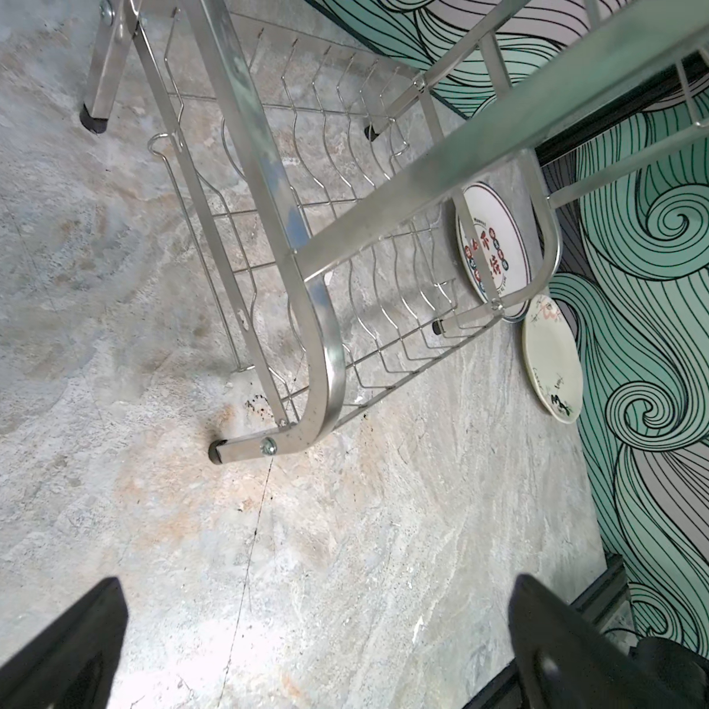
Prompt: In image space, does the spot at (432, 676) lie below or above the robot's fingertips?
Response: Below.

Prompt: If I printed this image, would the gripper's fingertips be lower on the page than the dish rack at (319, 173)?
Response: Yes.

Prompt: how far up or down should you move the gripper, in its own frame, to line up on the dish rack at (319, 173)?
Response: 6.8 centimeters up.

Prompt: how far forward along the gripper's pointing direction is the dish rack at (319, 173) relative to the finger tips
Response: Roughly 37.7 centimeters.

